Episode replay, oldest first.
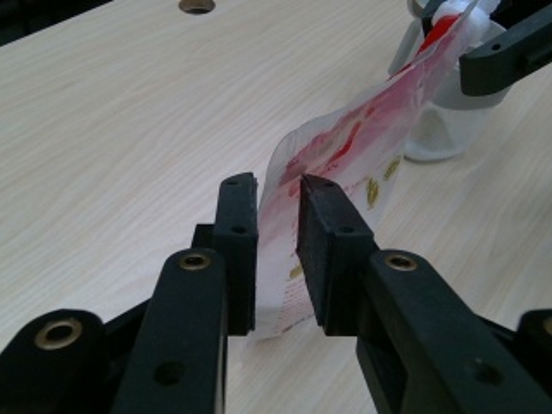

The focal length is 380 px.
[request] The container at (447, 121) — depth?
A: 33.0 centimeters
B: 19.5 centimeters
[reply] A
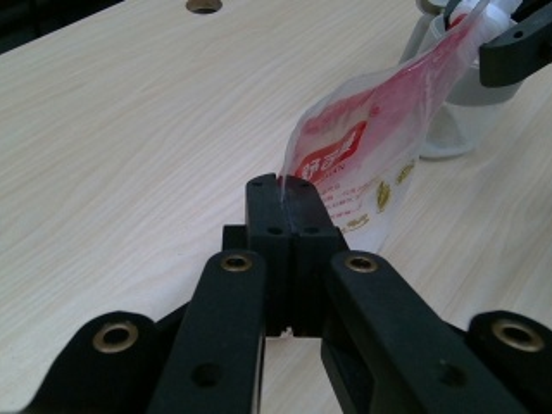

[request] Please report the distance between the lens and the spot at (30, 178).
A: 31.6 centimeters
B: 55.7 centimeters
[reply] A
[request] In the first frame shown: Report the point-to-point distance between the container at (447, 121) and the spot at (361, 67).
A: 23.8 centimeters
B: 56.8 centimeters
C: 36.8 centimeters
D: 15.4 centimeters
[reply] D
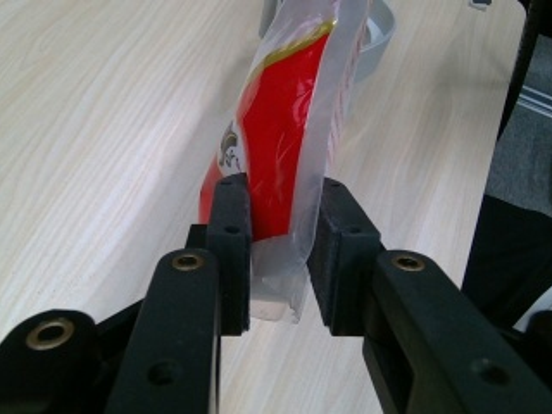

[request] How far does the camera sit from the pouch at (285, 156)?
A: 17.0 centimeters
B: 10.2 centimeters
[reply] B
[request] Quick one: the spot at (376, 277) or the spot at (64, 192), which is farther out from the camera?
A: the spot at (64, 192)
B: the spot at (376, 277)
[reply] A
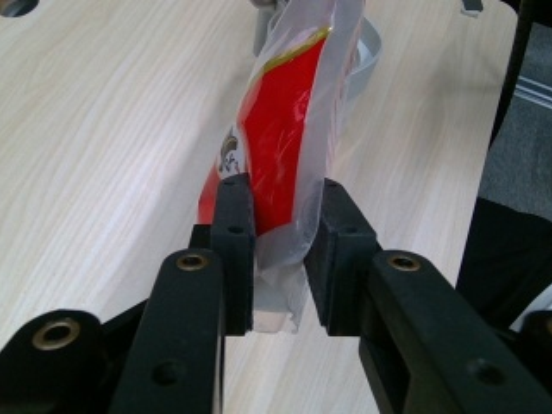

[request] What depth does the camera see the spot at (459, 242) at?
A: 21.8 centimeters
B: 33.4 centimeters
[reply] B
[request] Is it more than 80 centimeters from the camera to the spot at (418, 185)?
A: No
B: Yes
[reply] A
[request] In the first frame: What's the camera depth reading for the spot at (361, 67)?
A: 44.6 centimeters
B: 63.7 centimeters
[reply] A
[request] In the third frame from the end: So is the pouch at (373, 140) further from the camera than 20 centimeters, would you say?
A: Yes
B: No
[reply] B
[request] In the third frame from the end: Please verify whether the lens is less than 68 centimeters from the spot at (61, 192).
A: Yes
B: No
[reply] A
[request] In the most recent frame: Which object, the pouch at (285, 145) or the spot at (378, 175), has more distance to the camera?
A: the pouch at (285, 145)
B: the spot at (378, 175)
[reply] B
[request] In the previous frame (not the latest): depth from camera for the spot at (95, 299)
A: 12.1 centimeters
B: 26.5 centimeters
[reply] B
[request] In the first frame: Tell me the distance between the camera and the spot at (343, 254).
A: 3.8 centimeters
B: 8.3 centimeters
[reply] B
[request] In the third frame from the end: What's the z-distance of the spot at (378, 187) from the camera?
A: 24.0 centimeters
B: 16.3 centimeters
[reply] B
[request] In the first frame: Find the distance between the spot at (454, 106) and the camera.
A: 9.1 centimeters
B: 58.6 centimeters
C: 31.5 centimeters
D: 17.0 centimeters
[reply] C
